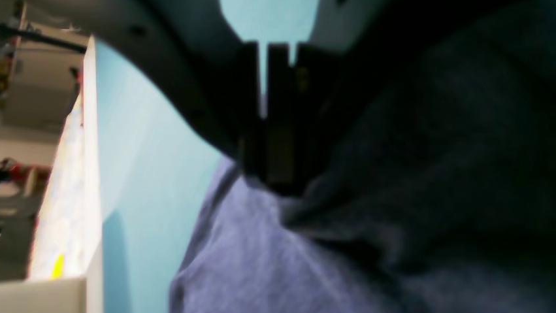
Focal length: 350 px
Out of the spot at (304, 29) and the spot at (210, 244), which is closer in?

Between the spot at (304, 29) and the spot at (210, 244), the one closer to the camera is the spot at (304, 29).

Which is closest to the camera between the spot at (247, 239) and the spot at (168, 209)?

Comparing how far the spot at (247, 239) and the spot at (168, 209) are from the camera, the nearer is the spot at (247, 239).

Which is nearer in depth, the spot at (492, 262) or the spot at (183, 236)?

Of the two, the spot at (492, 262) and the spot at (183, 236), the one nearest the camera is the spot at (492, 262).

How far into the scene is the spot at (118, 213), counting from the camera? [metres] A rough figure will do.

Relative to the camera, the spot at (118, 213) sits at a depth of 0.51 metres.

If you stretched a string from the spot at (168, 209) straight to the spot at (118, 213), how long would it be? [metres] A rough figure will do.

Between the spot at (168, 209) and the spot at (118, 213), the distance is 0.19 metres.

